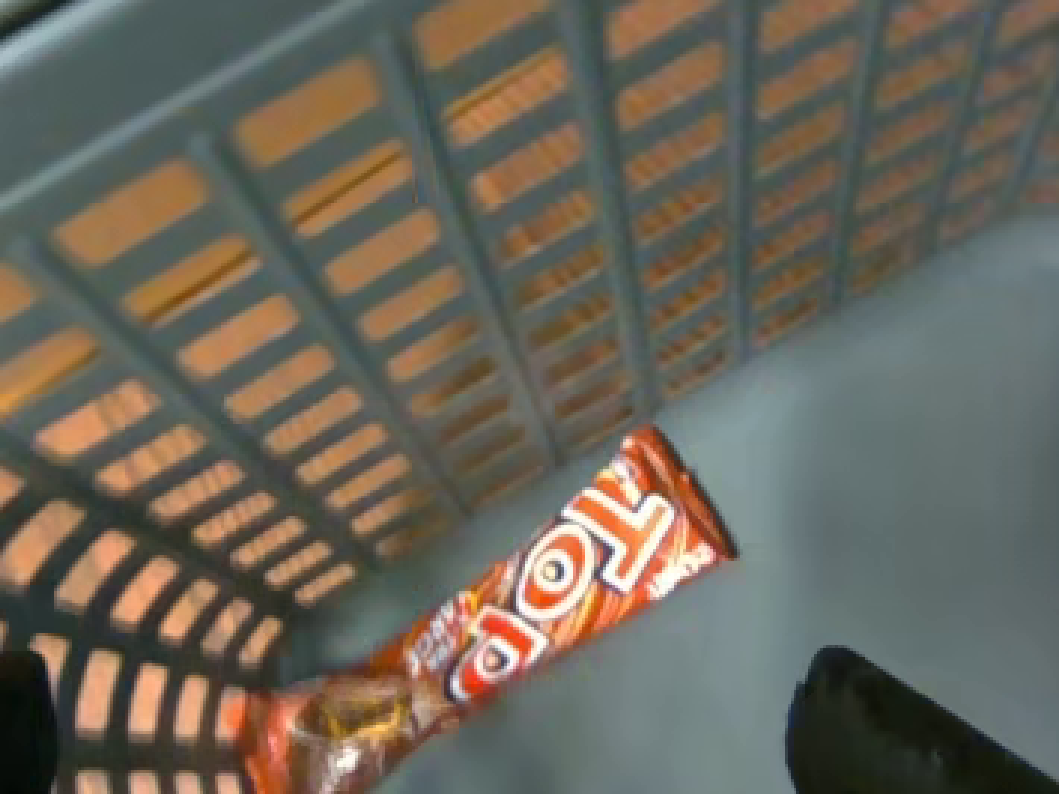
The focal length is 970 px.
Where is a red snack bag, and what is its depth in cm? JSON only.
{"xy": [633, 535], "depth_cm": 31.4}
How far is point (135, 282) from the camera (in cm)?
18.4
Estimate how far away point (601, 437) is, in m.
0.330
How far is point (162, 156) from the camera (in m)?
0.165
